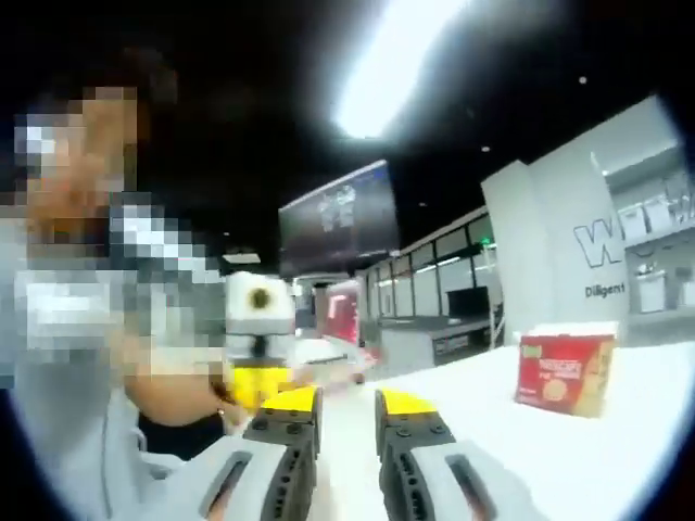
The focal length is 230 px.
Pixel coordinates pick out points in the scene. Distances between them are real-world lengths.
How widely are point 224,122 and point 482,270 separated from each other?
4.017m

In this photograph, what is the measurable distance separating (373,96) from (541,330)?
182.4 cm

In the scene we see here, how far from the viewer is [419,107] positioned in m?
1.526

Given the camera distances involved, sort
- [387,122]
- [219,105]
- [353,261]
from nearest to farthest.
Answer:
1. [353,261]
2. [219,105]
3. [387,122]

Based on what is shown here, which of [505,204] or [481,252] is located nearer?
[505,204]

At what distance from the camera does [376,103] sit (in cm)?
140.0

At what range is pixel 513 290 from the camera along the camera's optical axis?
2.156 meters

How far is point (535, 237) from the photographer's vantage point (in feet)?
6.054

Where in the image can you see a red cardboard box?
[565,375]

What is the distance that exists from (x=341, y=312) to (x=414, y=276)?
4456mm

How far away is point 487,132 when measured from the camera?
65.26 inches

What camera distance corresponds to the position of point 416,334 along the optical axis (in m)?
2.356

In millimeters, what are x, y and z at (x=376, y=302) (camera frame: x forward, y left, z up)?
(5972, -711, -546)

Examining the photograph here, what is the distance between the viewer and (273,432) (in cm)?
6.7

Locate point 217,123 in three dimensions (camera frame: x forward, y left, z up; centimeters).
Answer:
(144.5, 117.6, 142.1)

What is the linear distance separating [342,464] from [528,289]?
2.589 meters

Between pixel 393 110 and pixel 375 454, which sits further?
pixel 393 110

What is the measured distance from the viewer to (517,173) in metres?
1.940
